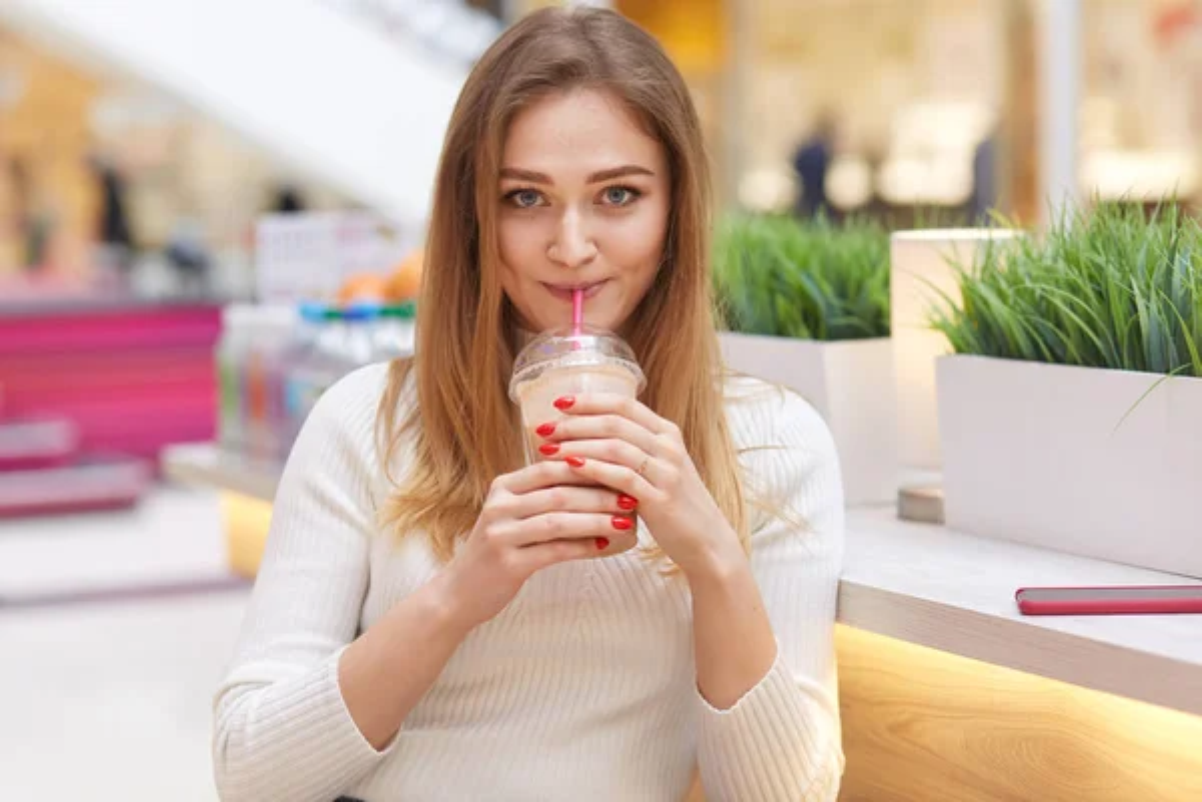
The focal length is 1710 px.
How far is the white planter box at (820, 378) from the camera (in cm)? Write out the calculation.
Endpoints: (722, 354), (892, 354)
Physical size ≈ 24.2 cm
Apparent size = 892 - 722 = 170 px
Distance from the camera = focal length × physical size / apparent size = 1710 × 24.2 / 170 = 243.4 cm
